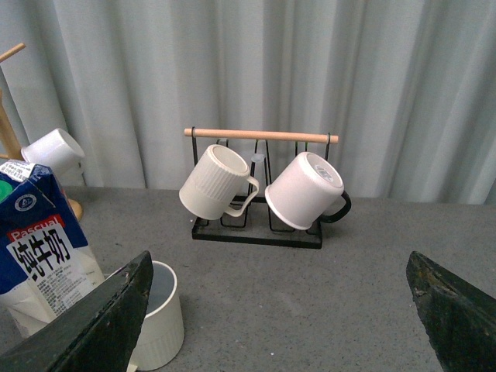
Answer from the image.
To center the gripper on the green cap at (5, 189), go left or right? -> left
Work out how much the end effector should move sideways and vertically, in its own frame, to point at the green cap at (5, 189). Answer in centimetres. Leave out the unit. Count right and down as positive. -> [-17.0, 3.2]
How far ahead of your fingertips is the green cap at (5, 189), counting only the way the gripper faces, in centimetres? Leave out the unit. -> 10.0
